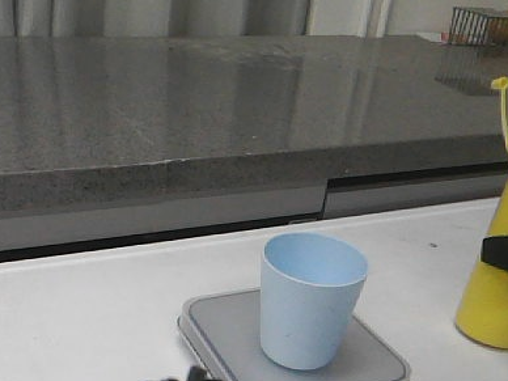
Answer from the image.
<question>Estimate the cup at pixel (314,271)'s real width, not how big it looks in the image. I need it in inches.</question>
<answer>around 2.6 inches</answer>
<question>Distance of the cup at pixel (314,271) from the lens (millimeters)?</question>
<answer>around 493 millimeters</answer>
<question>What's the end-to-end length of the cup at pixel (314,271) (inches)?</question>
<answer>around 4.0 inches</answer>
